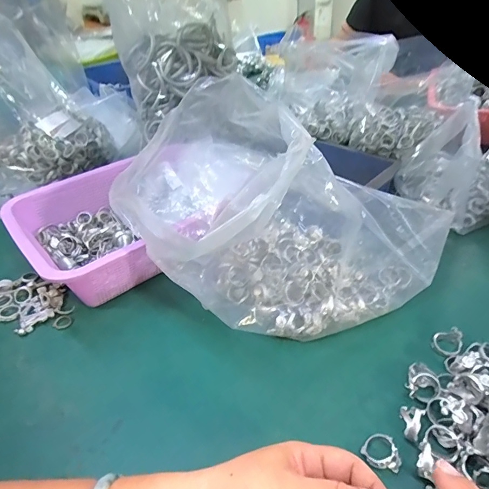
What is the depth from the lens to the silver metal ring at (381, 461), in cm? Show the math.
Opposite edges: (360, 452), (398, 452)
Real size parallel to the image plane ~ 3.1 cm
Apparent size = 398 - 360 = 38 px
Focal length ~ 370 px
Depth = focal length * real size / apparent size = 370 * 3.1 / 38 = 30.2 cm
